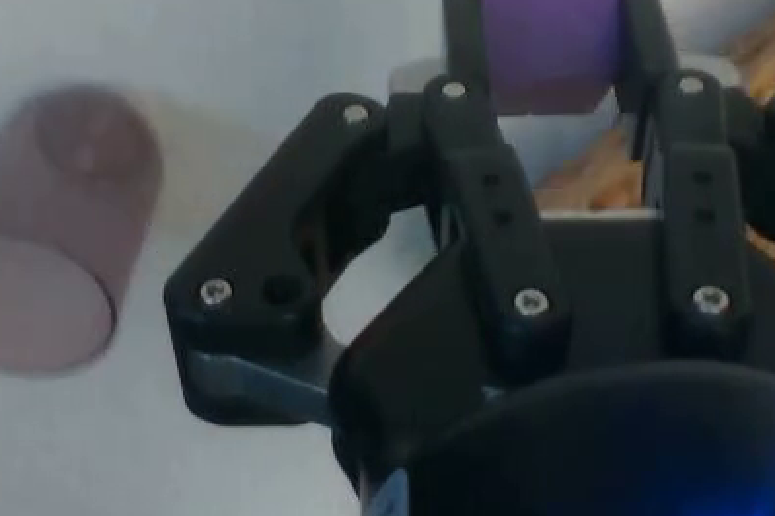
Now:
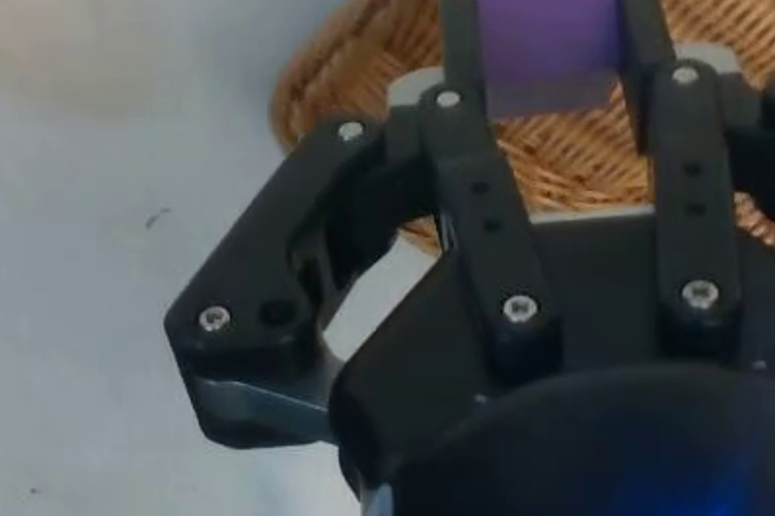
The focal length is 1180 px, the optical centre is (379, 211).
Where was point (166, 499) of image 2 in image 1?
out of view
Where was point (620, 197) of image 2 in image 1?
hidden
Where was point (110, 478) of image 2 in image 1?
out of view
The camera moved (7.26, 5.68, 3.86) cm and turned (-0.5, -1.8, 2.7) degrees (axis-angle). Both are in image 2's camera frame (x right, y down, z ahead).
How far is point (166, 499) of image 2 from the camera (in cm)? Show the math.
Match in image 1: out of view, so can't triangulate
Estimated depth ≈ 63.3 cm
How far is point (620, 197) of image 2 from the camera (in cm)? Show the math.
Match in image 1: hidden, so can't triangulate
Estimated depth ≈ 46.4 cm
